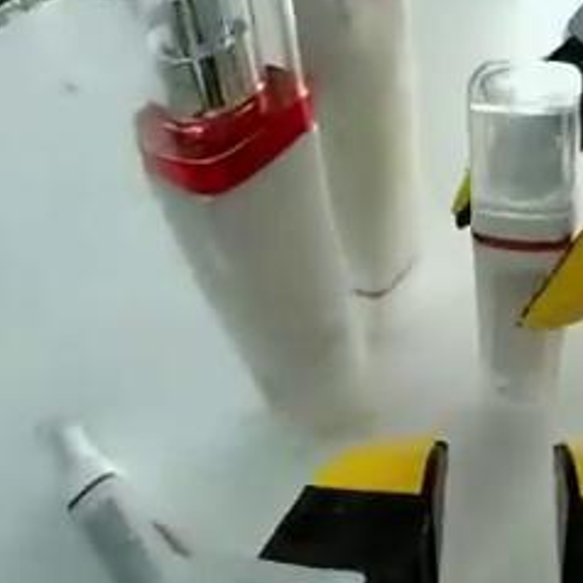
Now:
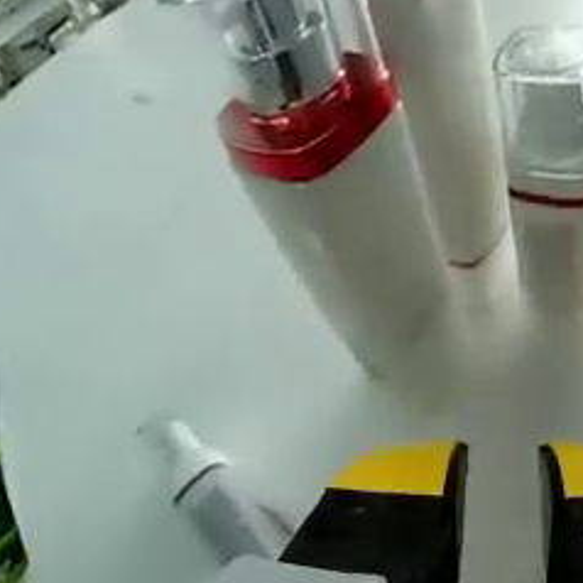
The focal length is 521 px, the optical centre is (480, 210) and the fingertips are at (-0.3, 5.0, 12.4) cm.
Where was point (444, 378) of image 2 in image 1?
[342, 404]
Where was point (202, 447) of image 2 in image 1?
[96, 455]
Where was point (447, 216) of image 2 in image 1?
[353, 243]
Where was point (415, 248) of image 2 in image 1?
[321, 273]
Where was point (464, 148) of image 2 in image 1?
[377, 175]
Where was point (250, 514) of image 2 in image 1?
[142, 530]
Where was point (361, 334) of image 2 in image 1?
[261, 356]
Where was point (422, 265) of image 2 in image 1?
[327, 291]
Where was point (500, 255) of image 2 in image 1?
[407, 288]
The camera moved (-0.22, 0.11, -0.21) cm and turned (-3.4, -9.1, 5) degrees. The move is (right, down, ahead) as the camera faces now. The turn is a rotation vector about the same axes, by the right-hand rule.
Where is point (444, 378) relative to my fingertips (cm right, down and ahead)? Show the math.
In image 1: (342, 404)
Lens distortion: too large to triangulate
Depth by eye ≈ 19.2 cm
Right of the camera ≈ -1.4 cm
Down from the camera ≈ 6.4 cm
From the fingertips = (right, down, depth) − fingertips = (-1.4, 6.4, 19.2) − (-0.3, 5.0, 12.4) = (-1.1, 1.4, 6.8) cm
Would closing now pinch that exact spot? no
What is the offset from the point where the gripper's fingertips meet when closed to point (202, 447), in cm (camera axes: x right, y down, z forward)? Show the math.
In image 1: (96, 455)
Lens distortion: too large to triangulate
Depth by eye ≈ 16.6 cm
Right of the camera ≈ -10.8 cm
Down from the camera ≈ 9.2 cm
From the fingertips = (right, down, depth) − fingertips = (-10.8, 9.2, 16.6) − (-0.3, 5.0, 12.4) = (-10.5, 4.2, 4.2) cm
Would closing now pinch that exact spot? no
